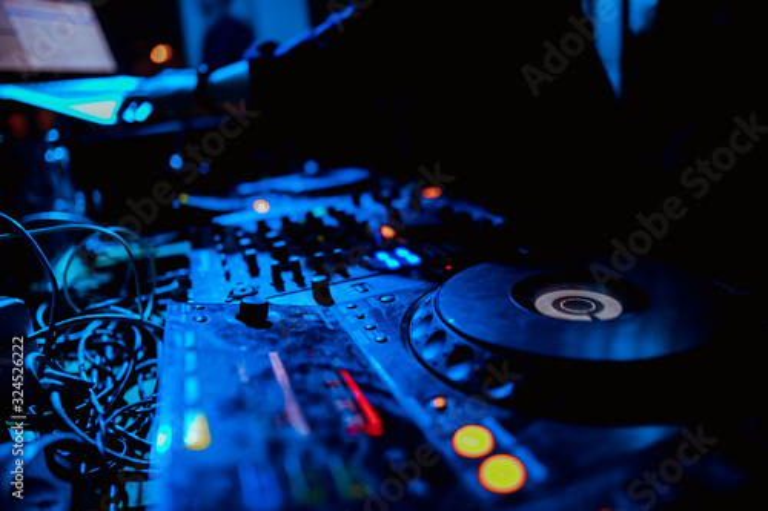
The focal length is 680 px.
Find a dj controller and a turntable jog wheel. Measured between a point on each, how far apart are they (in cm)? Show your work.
Dj controller: pixel (443, 362), depth ~ 42.7 cm
Turntable jog wheel: pixel (562, 332), depth ~ 41.8 cm
Offset in the image plane ~ 7.5 cm
Depth offset = 42.7 - 41.8 = 0.9 cm
Distance = sqrt(offset in the image plane**2 + depth offset**2) = sqrt(7.5**2 + 0.9**2) = 7.6 cm
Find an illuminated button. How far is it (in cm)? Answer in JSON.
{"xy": [503, 473], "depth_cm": 34.4}
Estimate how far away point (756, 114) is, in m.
0.598
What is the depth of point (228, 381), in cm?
42.7
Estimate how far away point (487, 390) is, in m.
0.400
